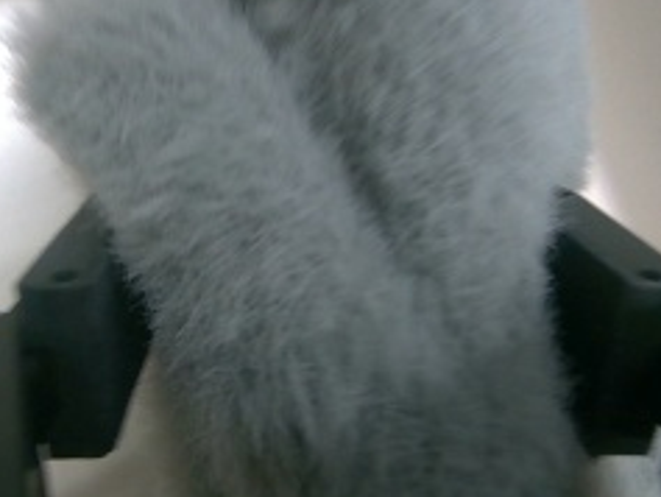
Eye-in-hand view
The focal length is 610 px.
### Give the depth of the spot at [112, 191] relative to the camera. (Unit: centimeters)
I'd say 7.6 centimeters.

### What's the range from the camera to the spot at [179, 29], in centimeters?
It's about 7.6 centimeters away.

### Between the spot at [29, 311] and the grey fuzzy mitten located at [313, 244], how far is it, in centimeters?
Around 3.6 centimeters, point to point.

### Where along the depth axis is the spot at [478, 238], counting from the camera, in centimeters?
7.9 centimeters, roughly.

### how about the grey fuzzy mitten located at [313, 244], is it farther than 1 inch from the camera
Yes

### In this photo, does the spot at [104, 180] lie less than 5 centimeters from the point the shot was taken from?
No

